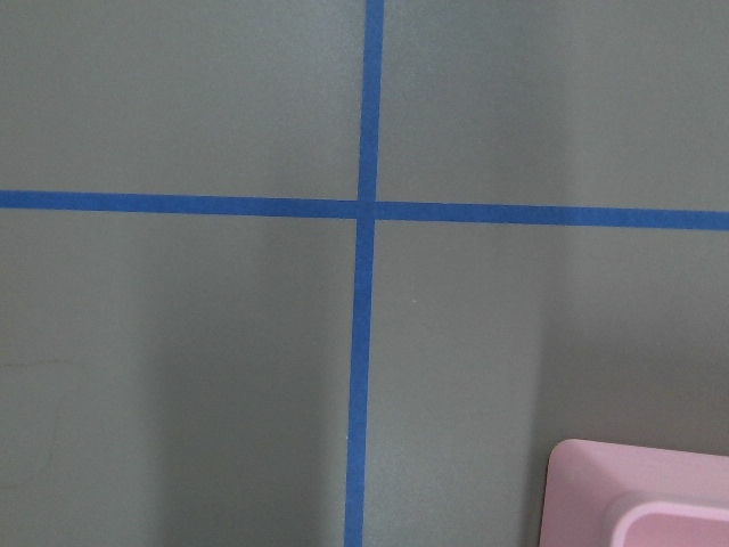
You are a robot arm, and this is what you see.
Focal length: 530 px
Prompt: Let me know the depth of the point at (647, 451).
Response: About 26.7 centimetres.

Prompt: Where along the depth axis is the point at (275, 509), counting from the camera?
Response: About 28.8 centimetres.

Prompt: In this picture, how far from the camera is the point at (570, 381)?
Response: About 28.1 centimetres.

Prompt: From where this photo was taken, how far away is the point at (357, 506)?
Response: About 28.6 centimetres.

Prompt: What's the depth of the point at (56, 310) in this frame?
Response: About 29.2 centimetres.

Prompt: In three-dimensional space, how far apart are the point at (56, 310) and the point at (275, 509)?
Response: About 16.4 centimetres.

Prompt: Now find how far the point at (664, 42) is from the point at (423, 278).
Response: About 17.9 centimetres.

